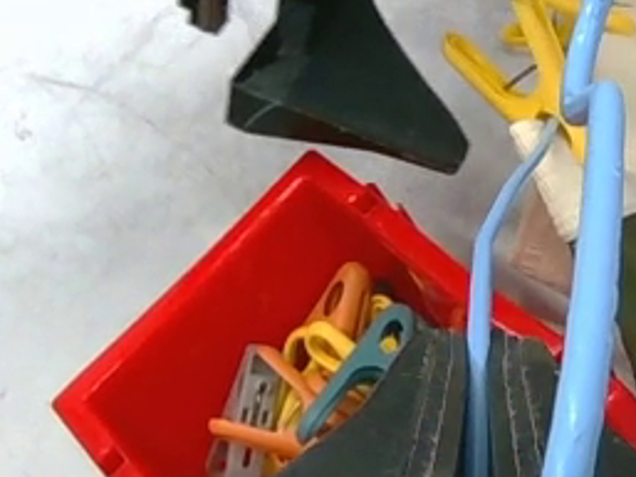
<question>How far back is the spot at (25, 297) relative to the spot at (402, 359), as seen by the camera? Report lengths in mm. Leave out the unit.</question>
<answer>339</answer>
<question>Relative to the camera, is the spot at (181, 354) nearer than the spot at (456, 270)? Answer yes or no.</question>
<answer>no</answer>
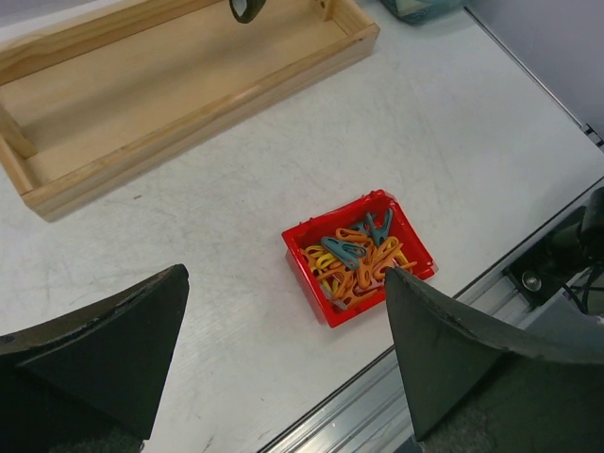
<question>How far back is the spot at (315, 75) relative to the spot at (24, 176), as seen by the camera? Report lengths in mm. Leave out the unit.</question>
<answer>158</answer>
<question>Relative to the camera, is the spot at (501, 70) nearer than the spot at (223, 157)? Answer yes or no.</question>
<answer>no</answer>
